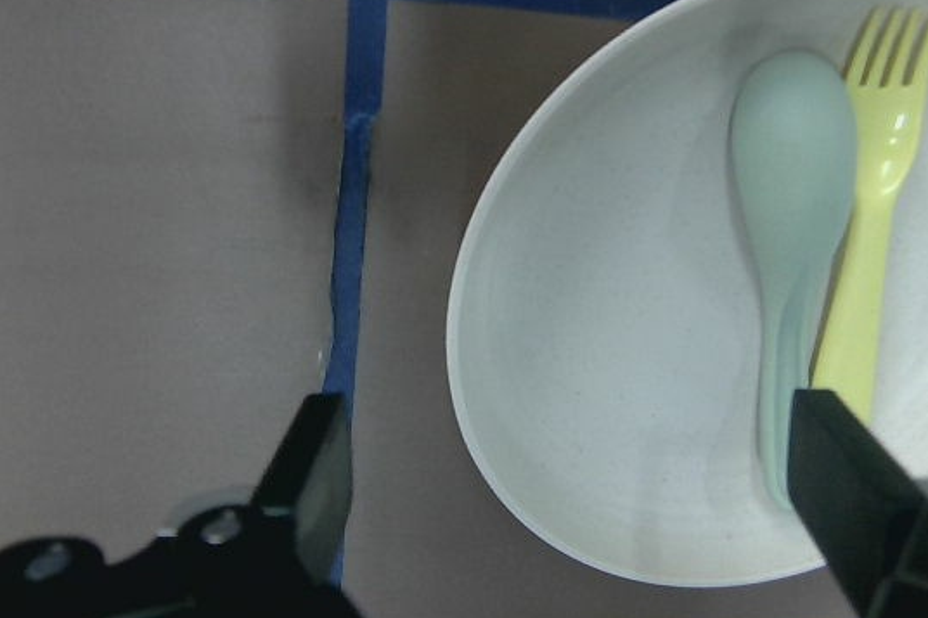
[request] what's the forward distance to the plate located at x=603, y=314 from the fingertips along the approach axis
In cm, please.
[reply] 9.3
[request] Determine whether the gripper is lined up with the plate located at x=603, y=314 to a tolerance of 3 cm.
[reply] yes
